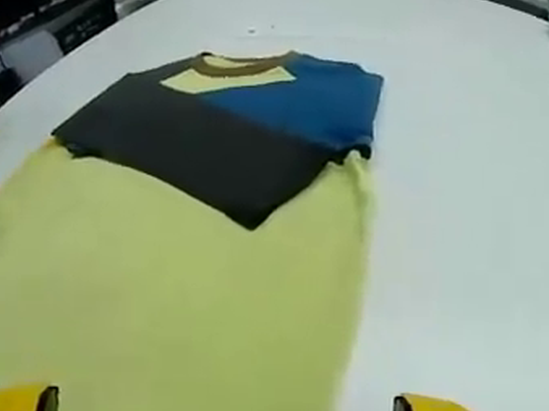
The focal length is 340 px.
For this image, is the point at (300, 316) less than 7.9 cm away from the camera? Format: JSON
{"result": false}
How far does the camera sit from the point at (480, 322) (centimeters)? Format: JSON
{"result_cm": 15.7}
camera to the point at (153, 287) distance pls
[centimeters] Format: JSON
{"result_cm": 19.1}
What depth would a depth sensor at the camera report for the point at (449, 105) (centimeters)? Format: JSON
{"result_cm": 30.6}
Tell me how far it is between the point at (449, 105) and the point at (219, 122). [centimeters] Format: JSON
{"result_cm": 23.0}
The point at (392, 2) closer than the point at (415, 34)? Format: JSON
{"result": false}
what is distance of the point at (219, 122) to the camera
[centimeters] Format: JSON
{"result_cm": 30.2}
